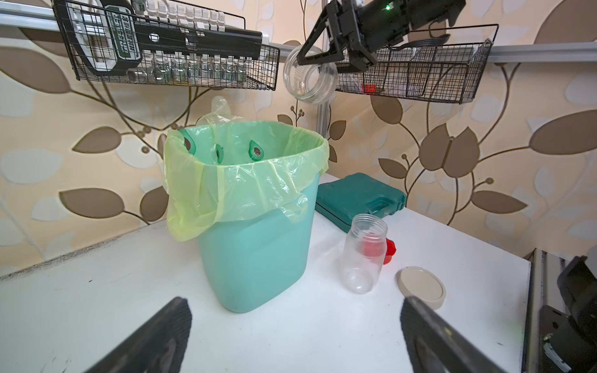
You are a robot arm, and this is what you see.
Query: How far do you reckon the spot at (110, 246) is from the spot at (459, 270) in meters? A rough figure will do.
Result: 0.78 meters
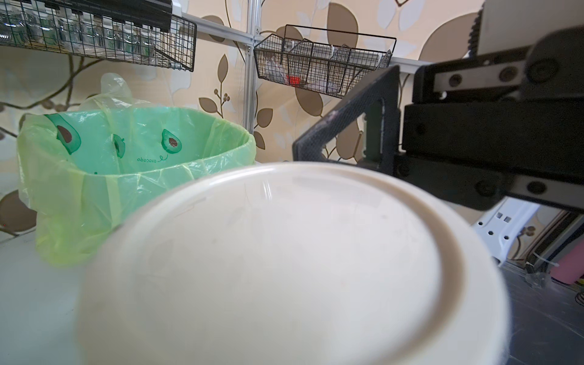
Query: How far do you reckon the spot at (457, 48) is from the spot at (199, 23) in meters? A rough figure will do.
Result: 0.69 meters
